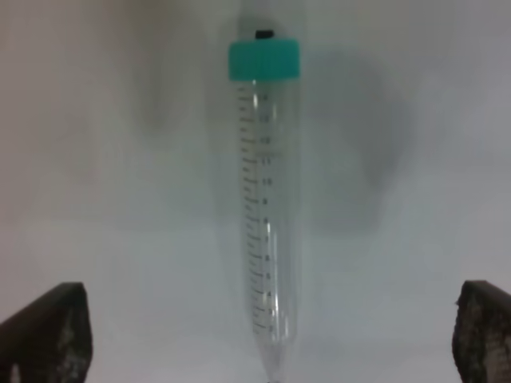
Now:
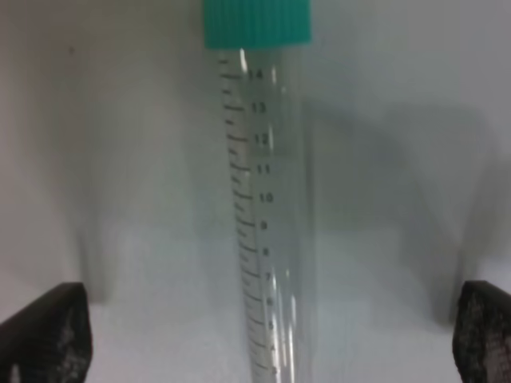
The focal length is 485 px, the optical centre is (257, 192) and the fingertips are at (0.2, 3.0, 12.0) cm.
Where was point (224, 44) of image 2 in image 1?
[242, 76]
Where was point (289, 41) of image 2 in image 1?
[286, 76]
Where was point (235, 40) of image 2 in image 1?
[250, 73]
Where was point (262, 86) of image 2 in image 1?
[267, 105]
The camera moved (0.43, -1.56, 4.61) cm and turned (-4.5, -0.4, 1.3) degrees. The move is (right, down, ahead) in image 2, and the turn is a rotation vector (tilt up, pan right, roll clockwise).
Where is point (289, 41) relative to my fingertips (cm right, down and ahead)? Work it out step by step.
Same point in image 1: (286, 76)
Lens distortion: small
Without the rotation = (286, 76) rotated by (4.5, 0.4, -1.3) degrees = (287, 34)
Shift in y = 34 - 41 = -7 px, too small to triangulate
Depth ≈ 10.4 cm
Right of the camera = (x - centre x) × depth / focal length = (289 - 257) × 10.4 / 485 = 0.7 cm
Down from the camera = (y - centre y) × depth / focal length = (41 - 192) × 10.4 / 485 = -3.2 cm
Offset = (right, down, depth) - fingertips = (0.7, -3.2, 10.4) - (0.2, 3.0, 12.0) = (0.5, -6.2, -1.6) cm
Would closing now pinch that exact spot? no
